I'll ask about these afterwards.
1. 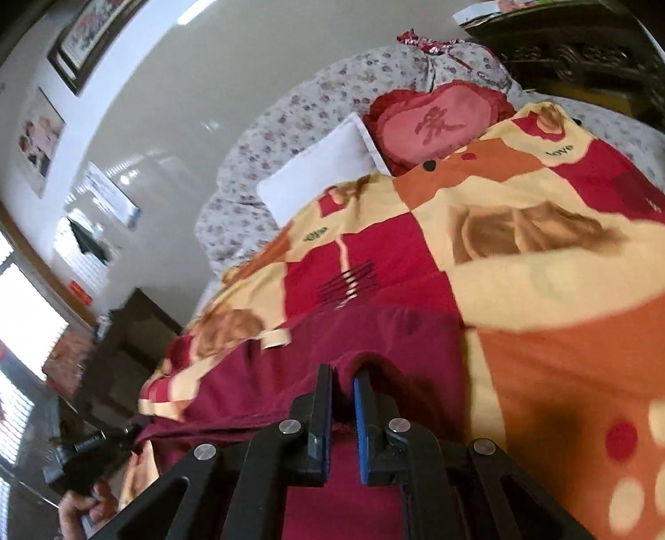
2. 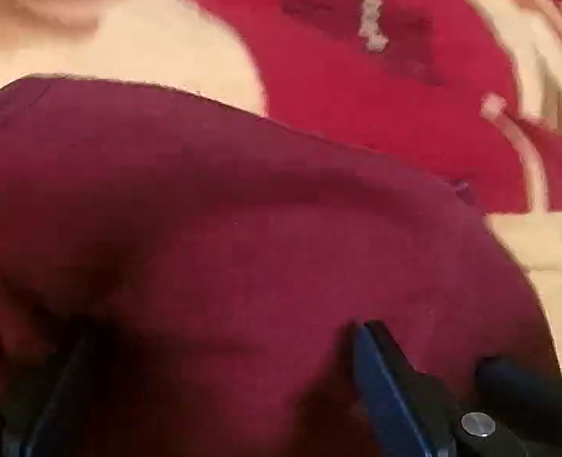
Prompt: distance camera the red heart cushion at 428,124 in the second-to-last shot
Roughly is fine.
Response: About 62 centimetres.

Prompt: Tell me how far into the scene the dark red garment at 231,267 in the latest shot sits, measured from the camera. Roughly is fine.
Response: Roughly 10 centimetres.

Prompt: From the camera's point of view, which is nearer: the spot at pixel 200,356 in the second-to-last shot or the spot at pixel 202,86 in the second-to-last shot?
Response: The spot at pixel 200,356 in the second-to-last shot is nearer the lens.

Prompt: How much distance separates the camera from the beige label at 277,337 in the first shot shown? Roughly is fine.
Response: Approximately 31 centimetres.

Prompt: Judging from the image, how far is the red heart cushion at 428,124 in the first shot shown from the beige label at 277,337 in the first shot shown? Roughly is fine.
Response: Estimated: 64 centimetres.

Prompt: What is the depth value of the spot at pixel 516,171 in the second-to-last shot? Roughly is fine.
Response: It's 32 centimetres away.

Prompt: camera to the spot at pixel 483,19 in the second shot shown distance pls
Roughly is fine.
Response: About 34 centimetres from the camera.

